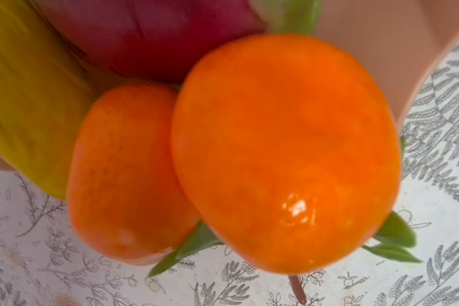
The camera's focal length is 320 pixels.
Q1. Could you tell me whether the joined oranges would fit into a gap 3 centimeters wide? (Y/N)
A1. N

